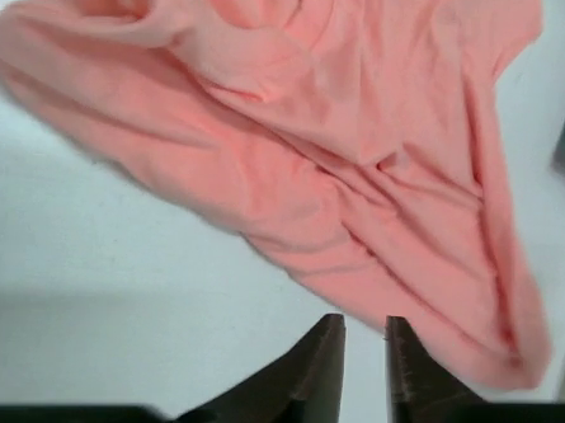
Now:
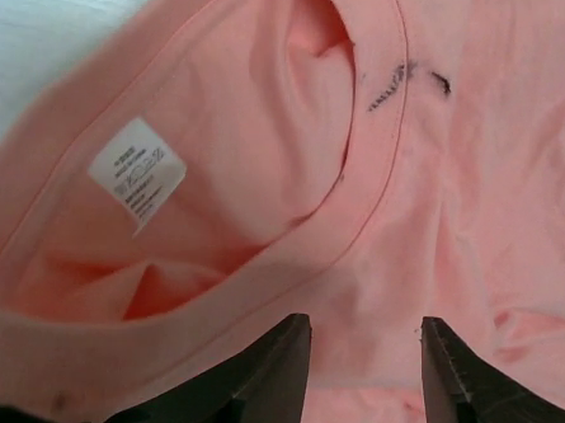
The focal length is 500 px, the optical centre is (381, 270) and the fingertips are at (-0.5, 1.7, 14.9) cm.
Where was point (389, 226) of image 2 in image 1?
[330, 50]
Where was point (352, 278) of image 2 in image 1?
[311, 65]
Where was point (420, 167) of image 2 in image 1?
[348, 16]
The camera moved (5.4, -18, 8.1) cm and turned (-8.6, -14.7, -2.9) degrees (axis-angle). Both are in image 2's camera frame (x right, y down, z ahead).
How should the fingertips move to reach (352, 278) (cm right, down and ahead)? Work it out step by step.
In image 1: (311, 65)
Lens distortion: small
With the camera's turn undone = (311, 65) rotated by (8.6, 14.7, 2.9) degrees = (453, -30)
Disparity in y = -30 - 278 = -308 px
Pixels from centre = -30 - 270 = -300 px
Depth = (focal length * move down - pixels from centre * move ahead) / disparity = (500 * (-18) - (-300) * 8.1) / (-308) = (-9000 - (-2430)) / (-308) = -6570 / (-308) = 21.3 cm
Right of the camera = (x - centre x) * depth / focal length = (352 - 381) * 21.3 / 500 = -1.2 cm
Down from the camera = (y - centre y) * depth / focal length = (278 - 270) * 21.3 / 500 = 0.3 cm
Offset = (right, down, depth) - fingertips = (-1.2, 0.3, 21.3) - (-0.5, 1.7, 14.9) = (-0.7, -1.4, 6.4) cm
Between the fingers? no
